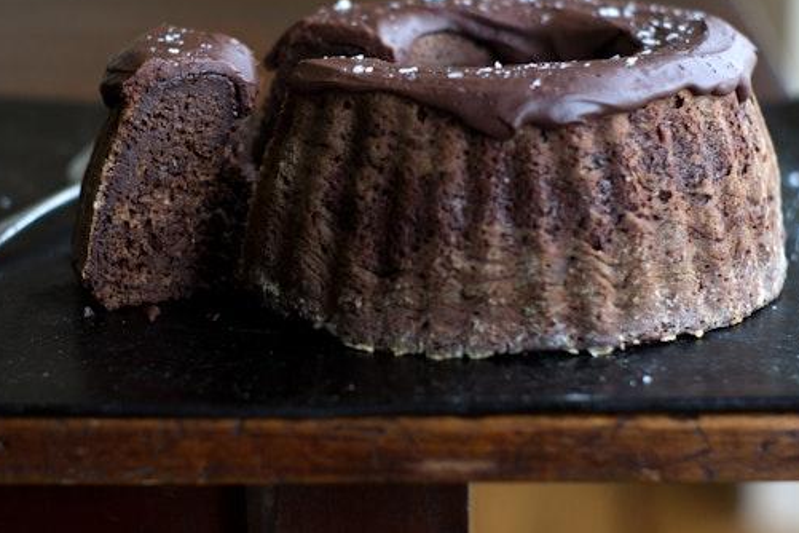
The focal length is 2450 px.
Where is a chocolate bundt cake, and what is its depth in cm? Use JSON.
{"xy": [515, 176], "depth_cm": 95.0}
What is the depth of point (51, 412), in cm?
91.4
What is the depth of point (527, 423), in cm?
90.3
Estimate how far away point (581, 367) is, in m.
0.943
